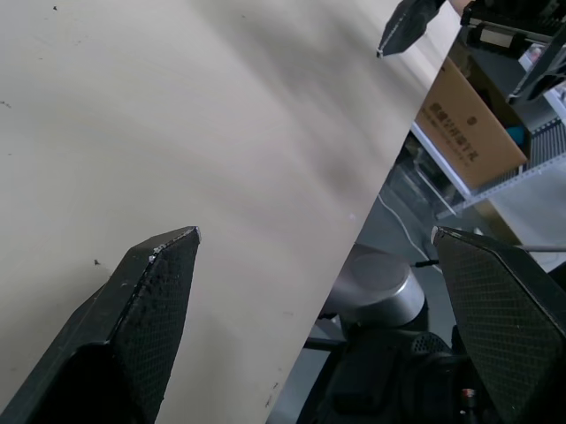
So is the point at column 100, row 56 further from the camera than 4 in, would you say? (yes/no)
Yes.
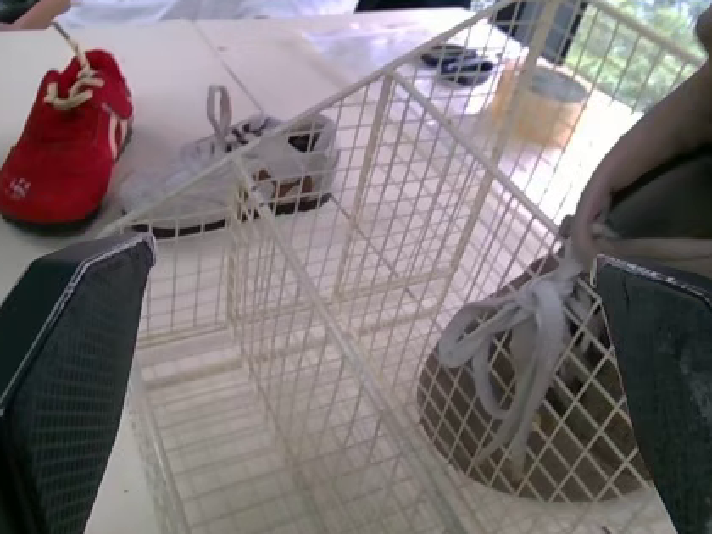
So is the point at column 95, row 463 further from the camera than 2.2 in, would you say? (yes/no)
Yes.
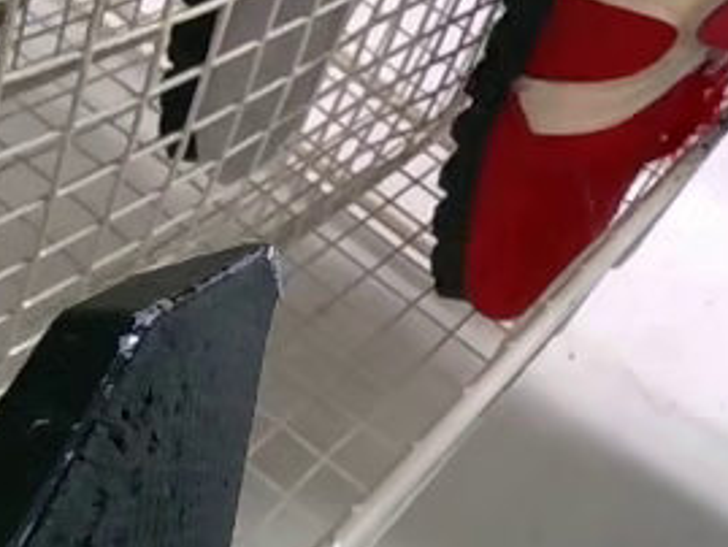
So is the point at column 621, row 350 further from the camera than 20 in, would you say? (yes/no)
No.
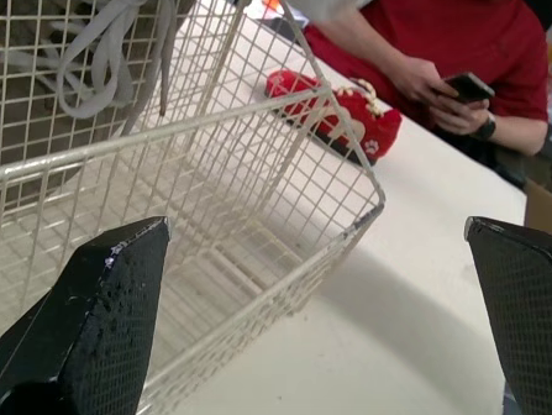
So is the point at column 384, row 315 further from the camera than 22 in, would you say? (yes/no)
No.
